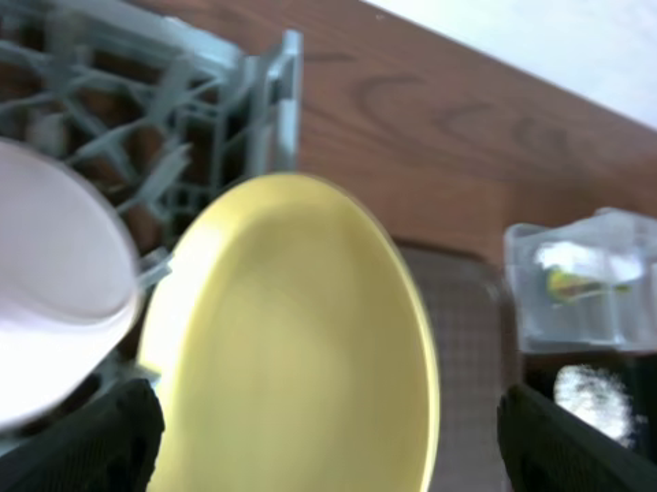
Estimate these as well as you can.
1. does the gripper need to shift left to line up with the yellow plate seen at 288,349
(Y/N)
Y.
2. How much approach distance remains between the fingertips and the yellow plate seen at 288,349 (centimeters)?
9.6 cm.
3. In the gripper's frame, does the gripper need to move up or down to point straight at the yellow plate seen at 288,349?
Down.
